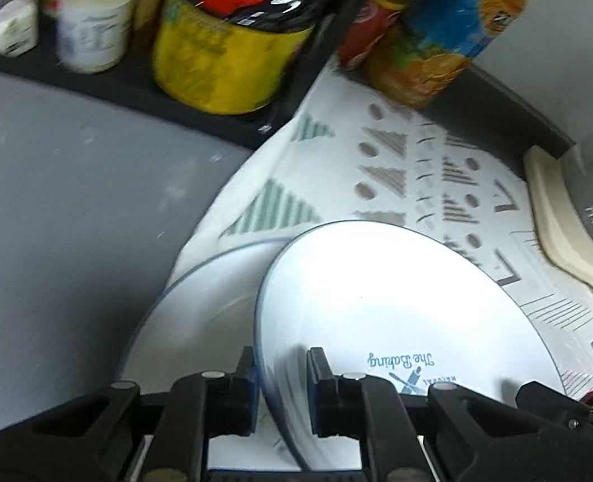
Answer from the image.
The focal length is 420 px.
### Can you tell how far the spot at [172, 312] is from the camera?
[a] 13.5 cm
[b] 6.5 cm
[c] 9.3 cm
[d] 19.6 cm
[d]

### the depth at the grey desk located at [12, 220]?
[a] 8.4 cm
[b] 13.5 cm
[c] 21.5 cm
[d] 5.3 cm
[c]

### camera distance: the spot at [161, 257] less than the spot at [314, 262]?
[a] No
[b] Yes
[a]

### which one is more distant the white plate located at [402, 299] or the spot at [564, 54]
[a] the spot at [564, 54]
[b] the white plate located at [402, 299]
[a]

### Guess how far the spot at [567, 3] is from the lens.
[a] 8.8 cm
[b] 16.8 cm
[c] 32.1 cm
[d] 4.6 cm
[c]

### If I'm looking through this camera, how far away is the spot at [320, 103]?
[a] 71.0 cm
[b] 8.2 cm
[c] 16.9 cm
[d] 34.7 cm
[d]

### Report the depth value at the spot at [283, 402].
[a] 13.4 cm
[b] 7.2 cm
[a]

